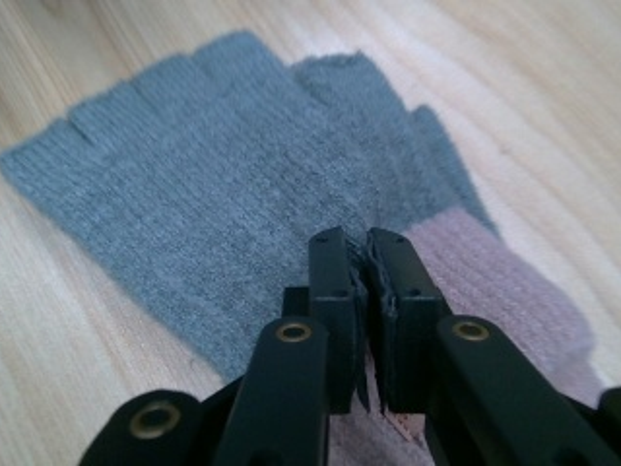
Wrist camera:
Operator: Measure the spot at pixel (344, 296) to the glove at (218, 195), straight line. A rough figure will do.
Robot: 6 cm.
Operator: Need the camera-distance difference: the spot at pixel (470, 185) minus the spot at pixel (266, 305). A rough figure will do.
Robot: 4 cm.
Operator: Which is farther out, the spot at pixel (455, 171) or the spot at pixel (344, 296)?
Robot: The spot at pixel (455, 171).
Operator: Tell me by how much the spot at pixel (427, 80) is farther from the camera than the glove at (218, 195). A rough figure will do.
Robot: 3 cm.
